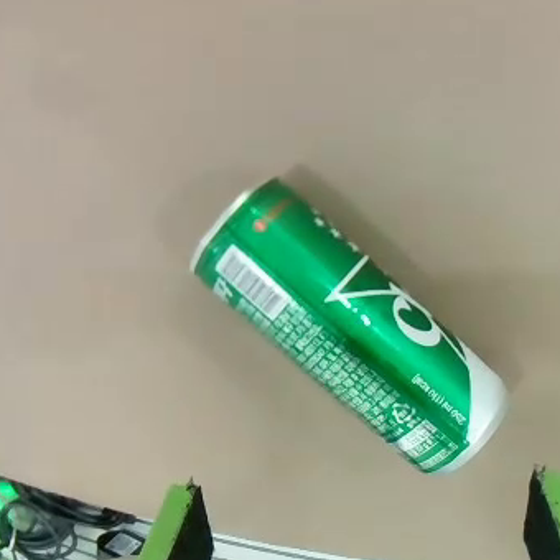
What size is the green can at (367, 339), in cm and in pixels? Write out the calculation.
Real span ≈ 13.4 cm
Opposite edges: (223, 214), (485, 441)
Apparent span = √((485 - 223)² + (441 - 214)²) = 347 px
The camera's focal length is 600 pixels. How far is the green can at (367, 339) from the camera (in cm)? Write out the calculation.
Depth = focal length · real span / apparent span = 600 · 13.4 / 347 = 23.2 cm
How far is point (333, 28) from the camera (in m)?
0.23
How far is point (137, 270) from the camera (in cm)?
30.3
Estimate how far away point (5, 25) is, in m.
0.27
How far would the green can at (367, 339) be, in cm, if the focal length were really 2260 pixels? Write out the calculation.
Depth = focal length · real span / apparent span = 2260 · 13.4 / 347 = 87.3 cm
